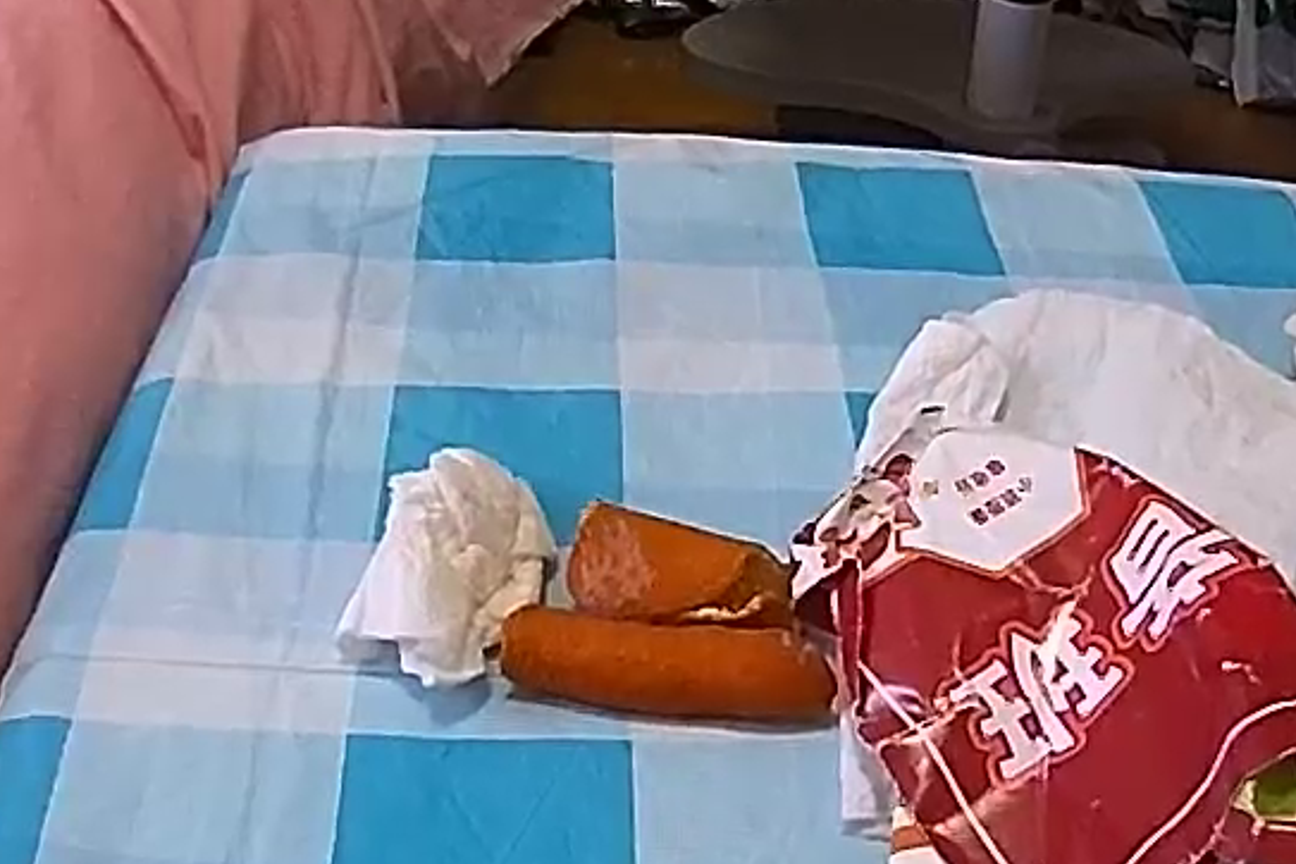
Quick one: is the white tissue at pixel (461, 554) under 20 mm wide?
No.

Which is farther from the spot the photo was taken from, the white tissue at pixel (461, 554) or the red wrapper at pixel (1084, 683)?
Probably the white tissue.

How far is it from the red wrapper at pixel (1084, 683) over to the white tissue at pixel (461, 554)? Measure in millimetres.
The distance is about 126 mm.

